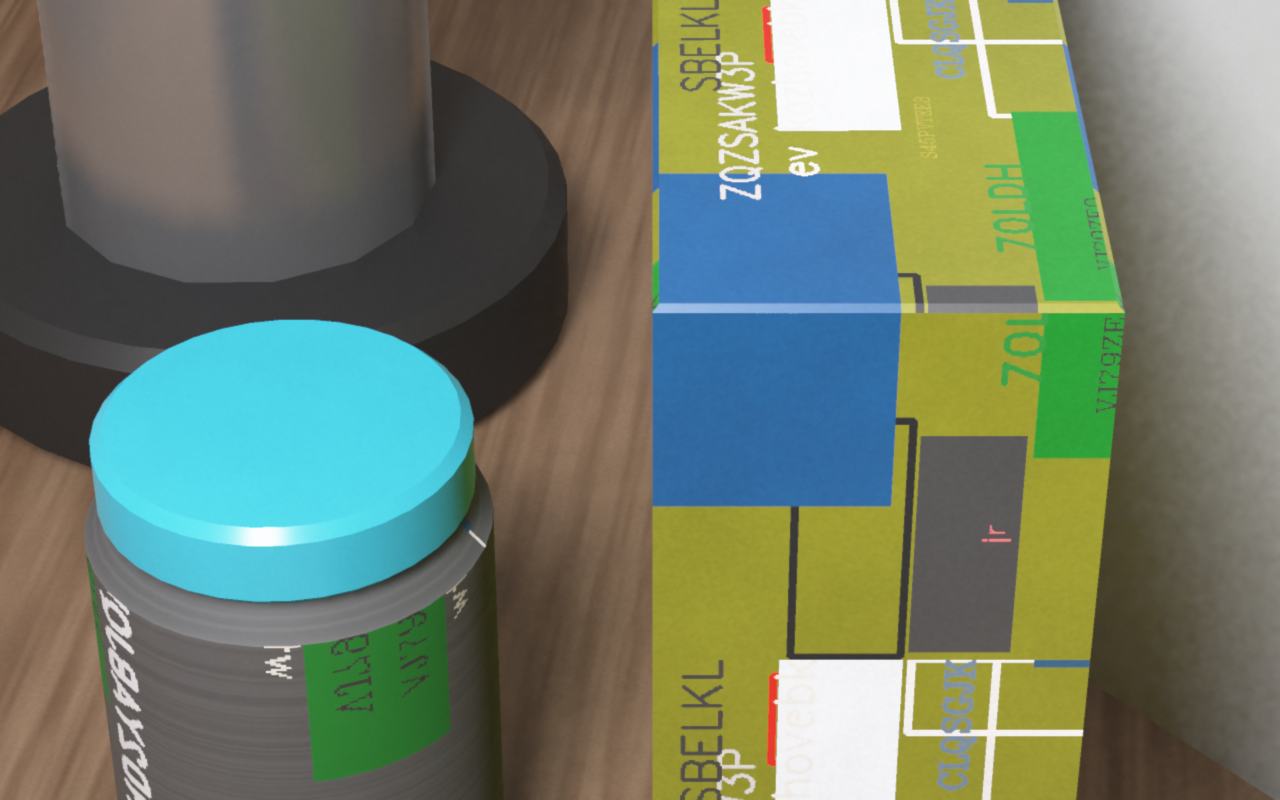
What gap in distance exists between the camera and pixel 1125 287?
58.4 cm

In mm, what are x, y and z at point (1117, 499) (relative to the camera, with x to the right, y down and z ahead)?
(90, 19, 609)

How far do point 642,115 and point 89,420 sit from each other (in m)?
0.196

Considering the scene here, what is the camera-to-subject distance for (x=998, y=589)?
1.304ft

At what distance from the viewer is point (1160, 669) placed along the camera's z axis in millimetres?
619

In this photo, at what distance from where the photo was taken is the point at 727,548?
394mm

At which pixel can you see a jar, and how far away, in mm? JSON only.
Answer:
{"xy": [294, 572], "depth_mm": 503}

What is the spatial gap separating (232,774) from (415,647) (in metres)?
0.037

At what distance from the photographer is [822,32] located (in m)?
0.428

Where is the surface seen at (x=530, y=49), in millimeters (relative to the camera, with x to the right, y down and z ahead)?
(-29, -92, 848)

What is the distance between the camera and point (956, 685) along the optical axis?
0.406 meters

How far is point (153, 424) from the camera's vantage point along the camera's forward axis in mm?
523

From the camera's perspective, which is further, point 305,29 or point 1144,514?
point 305,29

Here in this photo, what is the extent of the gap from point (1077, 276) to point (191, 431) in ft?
0.624

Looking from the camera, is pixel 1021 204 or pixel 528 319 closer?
pixel 1021 204

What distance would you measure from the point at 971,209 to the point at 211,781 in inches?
7.68

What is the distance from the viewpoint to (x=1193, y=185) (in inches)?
22.09

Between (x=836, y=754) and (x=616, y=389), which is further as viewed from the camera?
(x=616, y=389)
